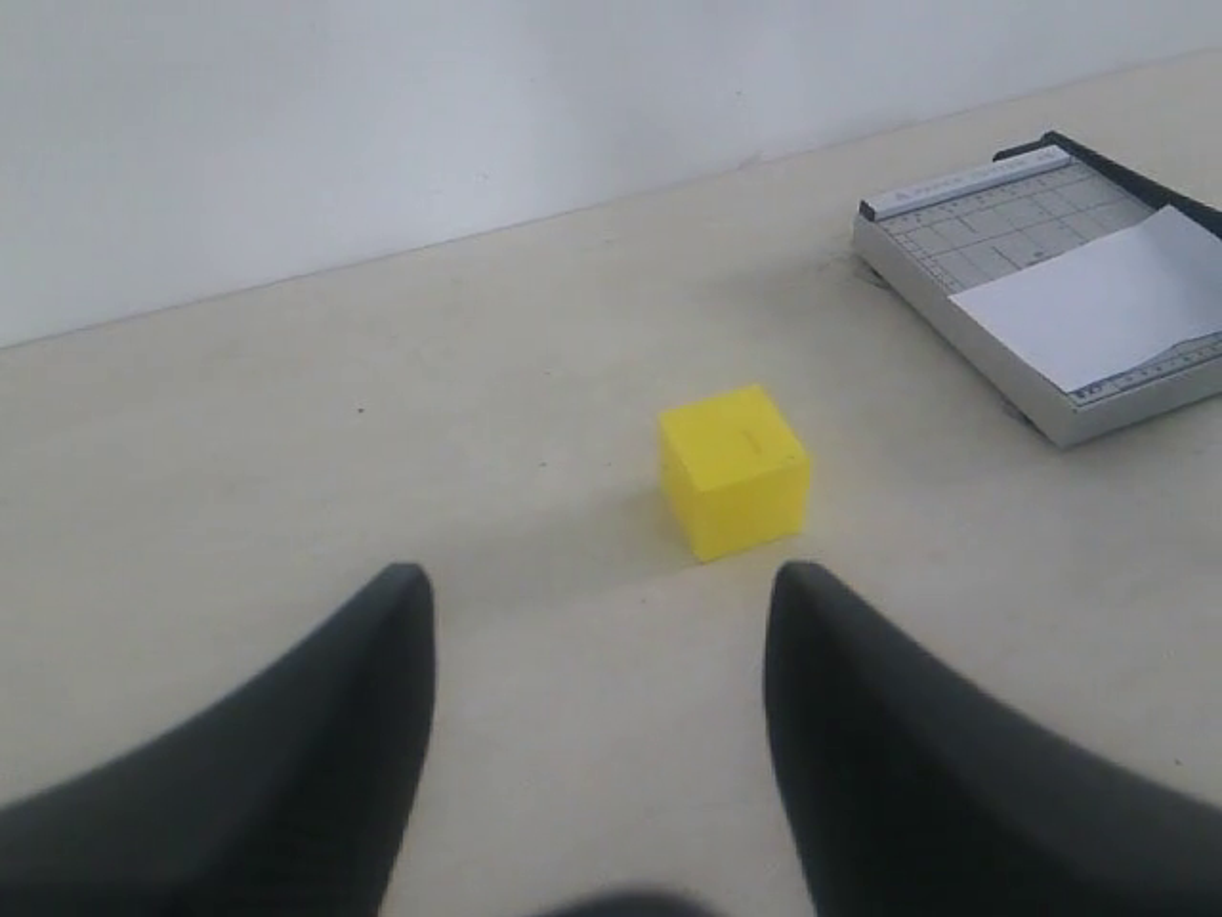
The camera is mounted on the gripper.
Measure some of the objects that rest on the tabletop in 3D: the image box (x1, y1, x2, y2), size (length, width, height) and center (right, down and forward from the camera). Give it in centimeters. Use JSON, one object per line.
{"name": "yellow cube", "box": [659, 386, 810, 562], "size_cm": [6.6, 6.3, 6.0], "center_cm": [6.3, 1.3, 50.2]}

